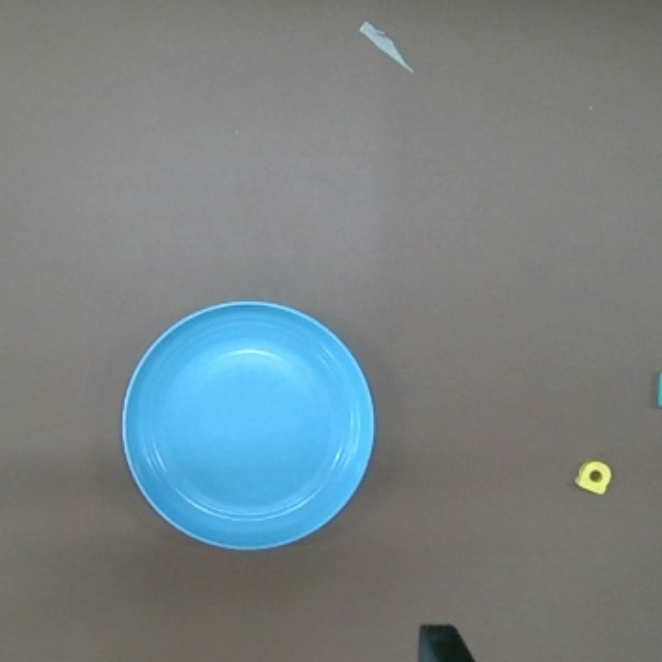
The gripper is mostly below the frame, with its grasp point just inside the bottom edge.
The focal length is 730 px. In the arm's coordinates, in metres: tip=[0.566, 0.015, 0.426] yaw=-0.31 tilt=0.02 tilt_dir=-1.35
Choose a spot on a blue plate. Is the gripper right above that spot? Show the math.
Blue plate: at (248, 404)
Spot straight below the gripper: (233, 385)
Offset right in the picture ≈ 0.012 m
Offset up in the picture ≈ -0.016 m
Picture right, in the arm's axes = (cos(yaw), sin(yaw)) = (cos(-0.31), sin(-0.31)) = (0.952, -0.305)
Picture up, in the arm's axes = (-sin(yaw), cos(yaw)) = (0.305, 0.952)
Move = offset right × picture right + offset up × picture up = 0.012 × (0.952, -0.305) + (-0.016) × (0.305, 0.952) = (0.007, -0.019) m
New position = tip + move = (0.566, 0.015) + (0.007, -0.019) = (0.573, -0.004) m
Length of the move = √(0.007² + (-0.019)²) = 0.02025 m
Lined up (within 0.02 m)? 0.02025 ≥ 0.02, so no
